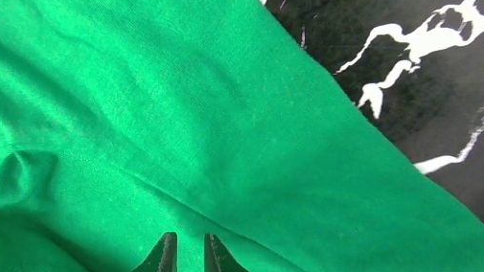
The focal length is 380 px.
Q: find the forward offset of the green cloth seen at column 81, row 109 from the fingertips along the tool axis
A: 49 mm
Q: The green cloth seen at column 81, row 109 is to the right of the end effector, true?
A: No
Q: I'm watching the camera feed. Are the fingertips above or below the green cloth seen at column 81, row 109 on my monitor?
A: Below
